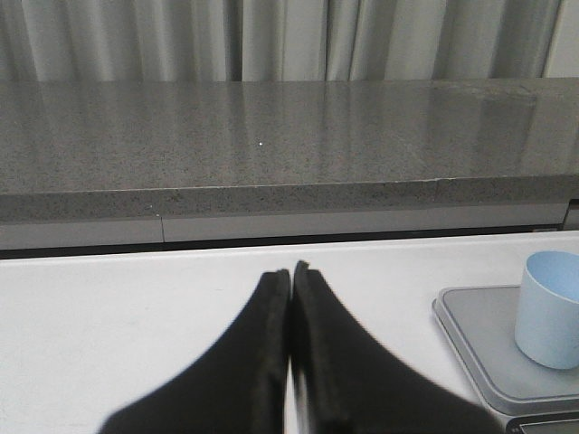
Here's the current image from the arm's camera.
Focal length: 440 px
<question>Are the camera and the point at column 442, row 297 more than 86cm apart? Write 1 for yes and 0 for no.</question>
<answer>0</answer>
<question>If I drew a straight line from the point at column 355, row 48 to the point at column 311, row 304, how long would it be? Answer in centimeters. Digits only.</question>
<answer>112.6</answer>
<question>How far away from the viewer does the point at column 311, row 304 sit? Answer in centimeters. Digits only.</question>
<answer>10.0</answer>
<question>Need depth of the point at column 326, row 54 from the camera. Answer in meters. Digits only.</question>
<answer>1.136</answer>
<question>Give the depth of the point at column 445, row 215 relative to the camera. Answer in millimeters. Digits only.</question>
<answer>646</answer>
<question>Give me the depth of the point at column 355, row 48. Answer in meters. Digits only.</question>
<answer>1.138</answer>
